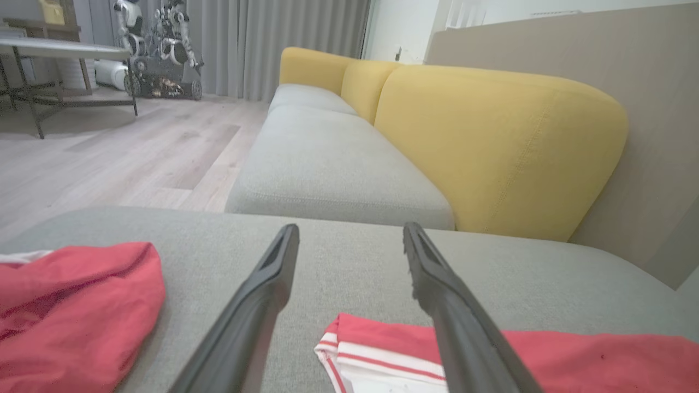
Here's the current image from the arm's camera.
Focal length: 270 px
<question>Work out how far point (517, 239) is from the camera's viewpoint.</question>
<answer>52.6cm</answer>
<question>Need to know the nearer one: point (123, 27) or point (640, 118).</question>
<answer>point (640, 118)</answer>
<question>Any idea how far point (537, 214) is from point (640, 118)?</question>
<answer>33.8cm</answer>
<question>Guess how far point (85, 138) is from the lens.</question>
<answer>143.7cm</answer>
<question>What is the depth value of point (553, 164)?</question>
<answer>57.6cm</answer>
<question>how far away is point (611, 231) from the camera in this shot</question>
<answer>64.9cm</answer>
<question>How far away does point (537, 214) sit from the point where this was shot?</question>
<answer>64.2cm</answer>
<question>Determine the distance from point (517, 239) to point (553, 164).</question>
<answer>20.1cm</answer>
